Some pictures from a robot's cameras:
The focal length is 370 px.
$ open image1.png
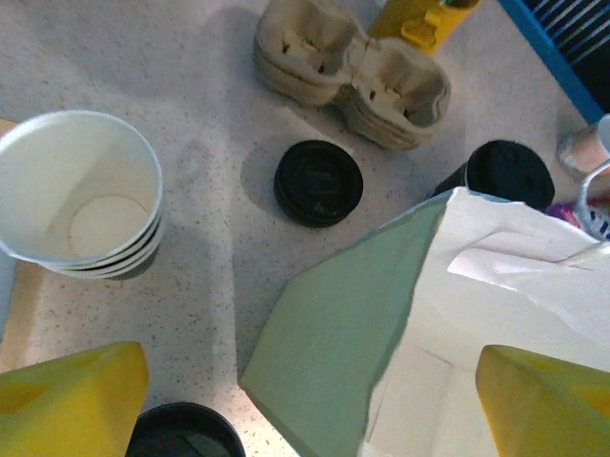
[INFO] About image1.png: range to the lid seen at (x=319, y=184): 39.0 centimetres.
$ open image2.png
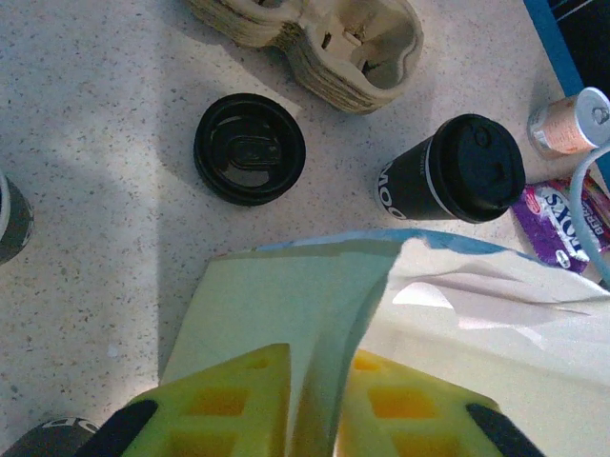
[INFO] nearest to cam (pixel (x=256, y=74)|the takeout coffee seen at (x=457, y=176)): The takeout coffee seen at (x=457, y=176).
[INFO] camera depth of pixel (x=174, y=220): 30.9 centimetres.
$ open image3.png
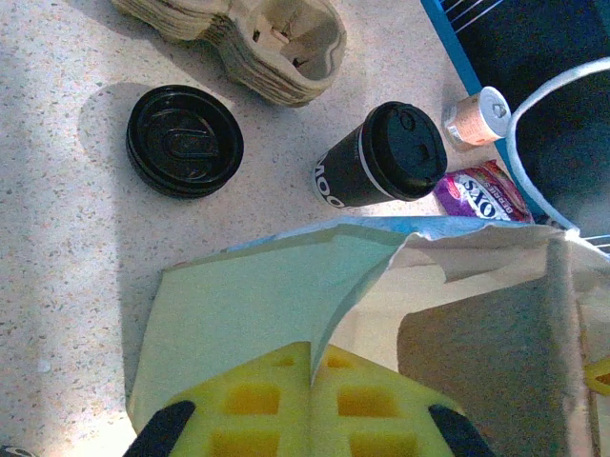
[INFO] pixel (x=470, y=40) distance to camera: 61.6 centimetres.
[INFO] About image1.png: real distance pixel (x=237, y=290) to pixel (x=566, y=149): 50.3 centimetres.
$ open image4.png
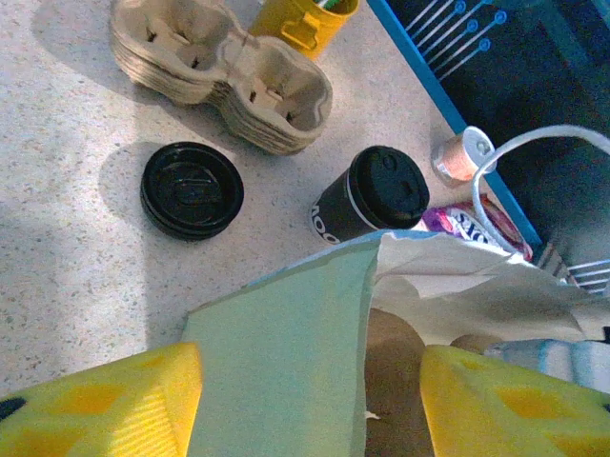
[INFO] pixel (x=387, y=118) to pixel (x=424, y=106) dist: 10.5 centimetres.
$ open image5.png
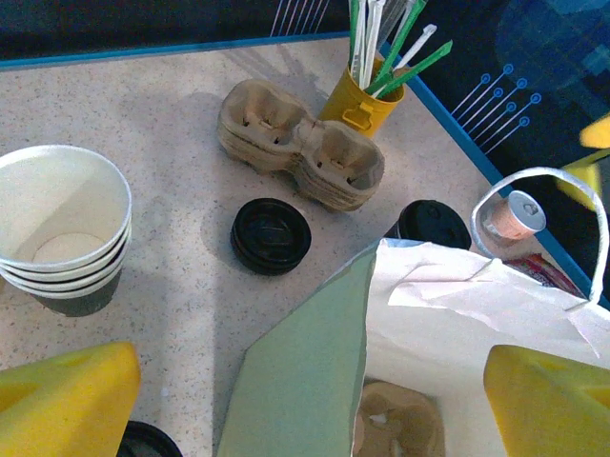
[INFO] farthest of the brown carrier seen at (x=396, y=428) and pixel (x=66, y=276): The brown carrier seen at (x=396, y=428).
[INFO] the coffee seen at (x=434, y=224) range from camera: 40.6 centimetres.
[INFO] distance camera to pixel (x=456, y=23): 70.8 centimetres.
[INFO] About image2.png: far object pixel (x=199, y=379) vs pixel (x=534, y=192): Pixel (x=534, y=192).
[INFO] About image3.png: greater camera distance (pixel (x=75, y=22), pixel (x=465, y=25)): Pixel (x=465, y=25).
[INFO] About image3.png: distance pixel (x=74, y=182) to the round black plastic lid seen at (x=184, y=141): 8.8 centimetres.
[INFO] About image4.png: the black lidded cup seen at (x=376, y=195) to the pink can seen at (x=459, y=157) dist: 27.6 centimetres.
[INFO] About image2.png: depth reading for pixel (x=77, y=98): 29.0 centimetres.
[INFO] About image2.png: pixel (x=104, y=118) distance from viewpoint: 29.6 centimetres.
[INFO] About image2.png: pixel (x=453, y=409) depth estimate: 6.1 centimetres.
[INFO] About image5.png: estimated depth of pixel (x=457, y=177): 66.7 centimetres.
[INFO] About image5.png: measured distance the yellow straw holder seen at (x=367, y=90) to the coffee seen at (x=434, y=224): 24.1 centimetres.
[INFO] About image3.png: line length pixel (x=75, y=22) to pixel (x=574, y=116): 66.3 centimetres.
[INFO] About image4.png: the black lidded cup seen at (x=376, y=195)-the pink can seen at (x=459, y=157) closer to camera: The black lidded cup.
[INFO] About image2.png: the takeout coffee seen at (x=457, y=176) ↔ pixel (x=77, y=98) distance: 30.0 centimetres.
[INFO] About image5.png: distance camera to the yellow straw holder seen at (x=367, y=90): 53.8 centimetres.
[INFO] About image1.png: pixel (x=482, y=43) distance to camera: 56.4 centimetres.
